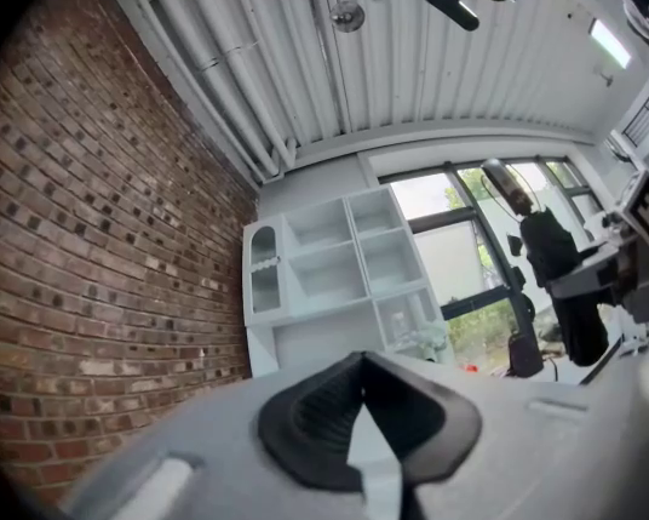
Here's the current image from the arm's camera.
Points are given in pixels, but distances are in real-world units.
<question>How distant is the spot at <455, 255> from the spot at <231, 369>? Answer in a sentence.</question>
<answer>Taking depth into account, the spot at <231, 369> and the spot at <455, 255> are 1855 millimetres apart.</answer>
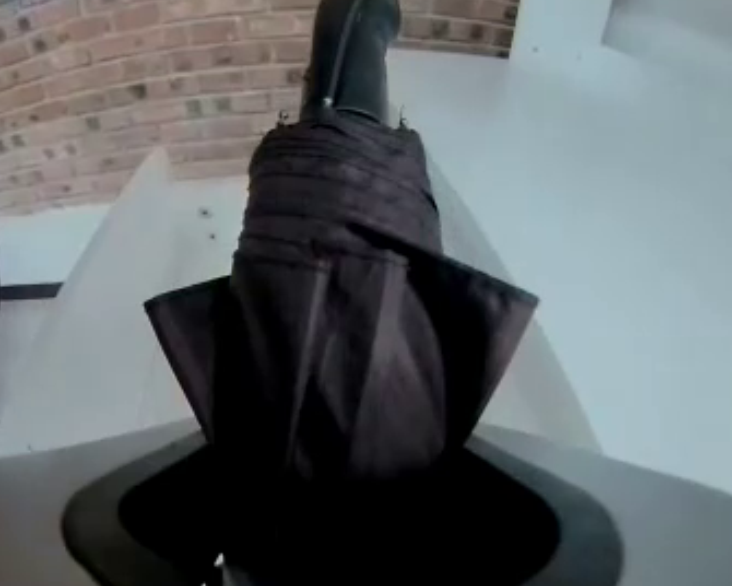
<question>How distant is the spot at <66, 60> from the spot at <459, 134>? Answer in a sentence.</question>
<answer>Taking depth into account, the spot at <459, 134> and the spot at <66, 60> are 889 millimetres apart.</answer>
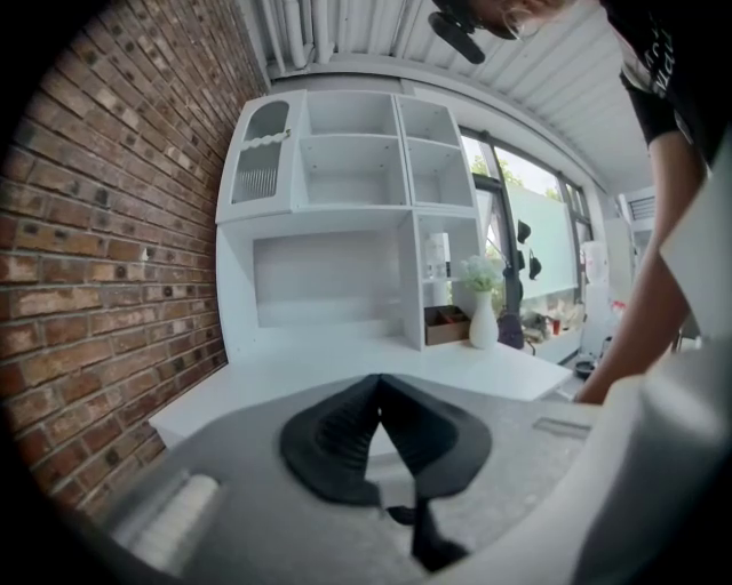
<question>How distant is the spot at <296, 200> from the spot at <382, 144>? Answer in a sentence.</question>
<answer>Taking depth into account, the spot at <382, 144> and the spot at <296, 200> are 403 millimetres apart.</answer>
